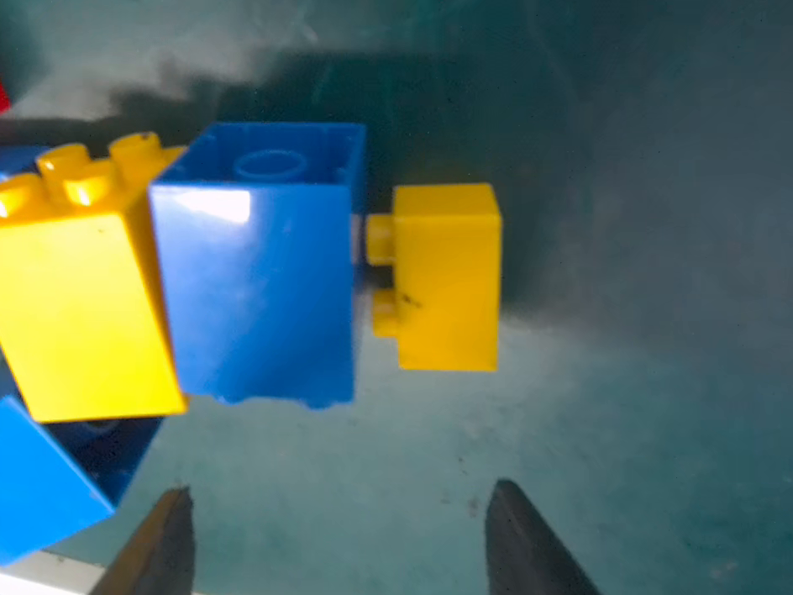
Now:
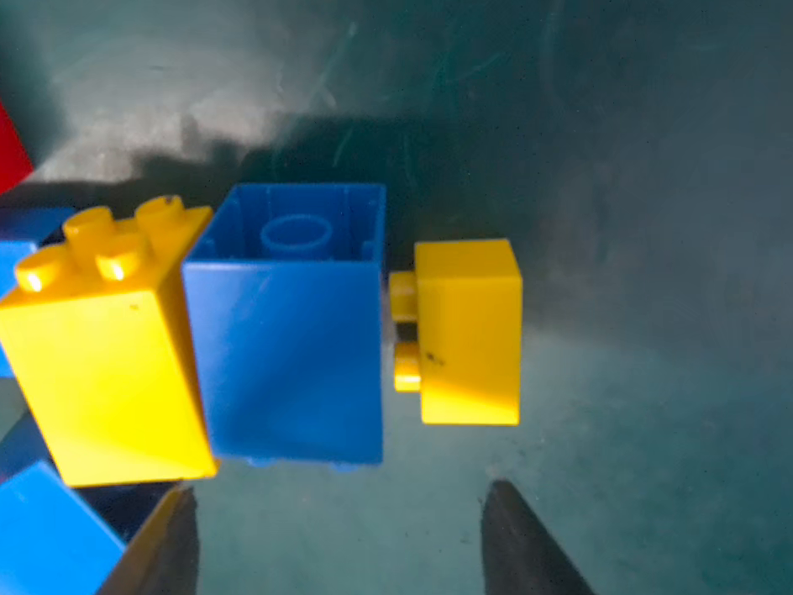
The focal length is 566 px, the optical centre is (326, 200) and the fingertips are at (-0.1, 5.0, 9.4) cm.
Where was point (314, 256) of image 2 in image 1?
[285, 181]
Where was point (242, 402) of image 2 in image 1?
[213, 338]
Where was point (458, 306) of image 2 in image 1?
[435, 245]
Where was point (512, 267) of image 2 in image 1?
[492, 207]
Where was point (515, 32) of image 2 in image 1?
out of view
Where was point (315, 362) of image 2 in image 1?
[286, 296]
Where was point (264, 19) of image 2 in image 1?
out of view
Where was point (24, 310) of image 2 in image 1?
out of view
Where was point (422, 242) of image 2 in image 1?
[402, 186]
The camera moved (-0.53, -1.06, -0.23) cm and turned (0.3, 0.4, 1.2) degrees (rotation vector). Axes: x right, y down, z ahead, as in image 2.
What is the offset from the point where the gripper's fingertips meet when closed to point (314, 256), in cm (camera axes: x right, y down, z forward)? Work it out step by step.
Match in image 1: (285, 181)
Lens distortion: small
Without the rotation = (285, 181) rotated by (-0.3, -0.4, -1.2) degrees = (281, 185)
Parallax in y = 185 - 256 = -71 px
Pixels from centre = 185 - 200 = -15 px
Depth = (focal length * move down - pixels from centre * move ahead) / parallax = (566 * (-1.06) - (-15) * (-0.23)) / (-71) = (-599.96 - 3.45) / (-71) = -603.41 / (-71) = 8.5 cm
Right of the camera = (x - centre x) * depth / focal length = (314 - 326) * 8.5 / 566 = -0.2 cm
Down from the camera = (y - centre y) * depth / focal length = (256 - 200) * 8.5 / 566 = 0.8 cm
Offset = (right, down, depth) - fingertips = (-0.2, 0.8, 8.5) - (-0.1, 5.0, 9.4) = (-0.1, -4.2, -0.9) cm
Between the fingers? no
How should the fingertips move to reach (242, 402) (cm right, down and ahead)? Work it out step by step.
Match in image 1: (213, 338)
Lens distortion: small
Without the rotation = (213, 338) rotated by (-0.3, -0.4, -1.2) degrees = (212, 344)
Parallax in y = 344 - 402 = -58 px
Pixels from centre = 344 - 200 = 144 px
Depth = (focal length * move down - pixels from centre * move ahead) / parallax = (566 * (-1.06) - 144 * (-0.23)) / (-58) = (-599.96 - (-33.12)) / (-58) = -566.84 / (-58) = 9.8 cm
Right of the camera: about -1.5 cm
Down from the camera: about 3.3 cm
Offset = (right, down, depth) - fingertips = (-1.5, 3.3, 9.8) - (-0.1, 5.0, 9.4) = (-1.4, -1.7, 0.4) cm
Between the fingers? maybe
